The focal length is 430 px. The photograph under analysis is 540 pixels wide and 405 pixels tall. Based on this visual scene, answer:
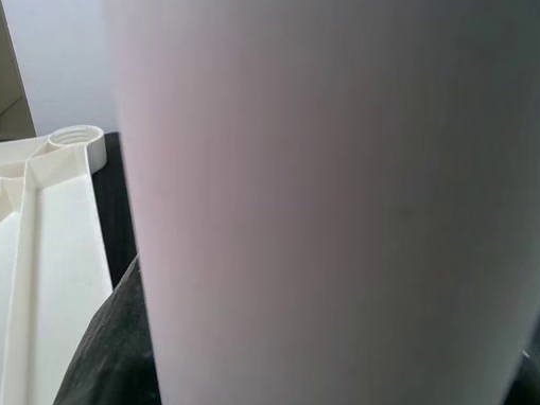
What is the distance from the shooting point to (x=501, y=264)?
0.182 ft

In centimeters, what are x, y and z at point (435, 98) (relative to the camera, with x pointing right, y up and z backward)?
(1.7, 1.1, -4.4)

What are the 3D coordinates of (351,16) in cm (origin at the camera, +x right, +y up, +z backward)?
(0.8, 1.8, -4.1)

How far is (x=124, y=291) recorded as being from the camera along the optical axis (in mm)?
68

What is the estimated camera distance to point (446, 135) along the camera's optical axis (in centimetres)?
4.6

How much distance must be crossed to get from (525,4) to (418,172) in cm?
1.9

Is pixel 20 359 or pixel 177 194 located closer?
pixel 177 194

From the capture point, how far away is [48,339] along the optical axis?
0.917 ft

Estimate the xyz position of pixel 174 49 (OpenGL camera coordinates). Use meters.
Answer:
(-0.011, 0.017, -0.047)

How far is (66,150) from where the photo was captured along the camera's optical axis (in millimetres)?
446

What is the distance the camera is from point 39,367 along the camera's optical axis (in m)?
0.26

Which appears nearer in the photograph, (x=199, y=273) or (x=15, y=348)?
(x=199, y=273)

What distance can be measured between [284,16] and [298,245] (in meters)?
0.03

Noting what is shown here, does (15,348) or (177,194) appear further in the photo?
(15,348)

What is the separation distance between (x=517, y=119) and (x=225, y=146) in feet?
0.10

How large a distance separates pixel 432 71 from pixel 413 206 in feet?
0.05

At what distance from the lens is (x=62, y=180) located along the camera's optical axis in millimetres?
455

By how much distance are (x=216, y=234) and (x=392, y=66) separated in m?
0.03

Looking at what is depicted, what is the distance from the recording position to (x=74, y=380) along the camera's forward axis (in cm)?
5.9

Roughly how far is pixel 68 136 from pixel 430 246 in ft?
1.70

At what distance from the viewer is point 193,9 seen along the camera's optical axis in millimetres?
44
